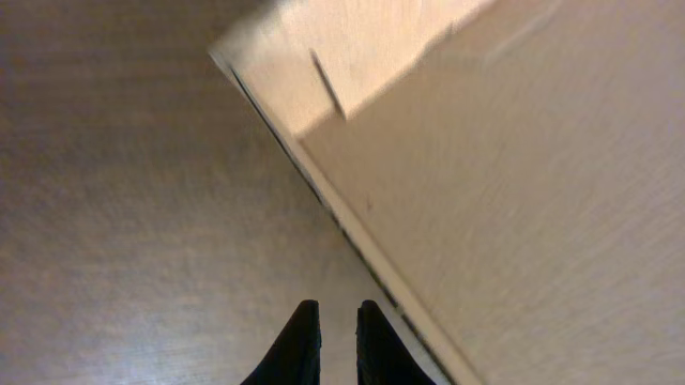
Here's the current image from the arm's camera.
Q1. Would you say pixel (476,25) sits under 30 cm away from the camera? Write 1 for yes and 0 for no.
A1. 1

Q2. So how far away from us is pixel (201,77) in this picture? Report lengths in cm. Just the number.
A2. 14.4

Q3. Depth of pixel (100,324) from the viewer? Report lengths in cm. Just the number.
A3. 15.0

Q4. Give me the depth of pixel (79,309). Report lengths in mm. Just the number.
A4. 149

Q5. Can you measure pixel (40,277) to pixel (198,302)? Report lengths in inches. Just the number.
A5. 2.6

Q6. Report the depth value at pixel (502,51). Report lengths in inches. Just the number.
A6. 5.5

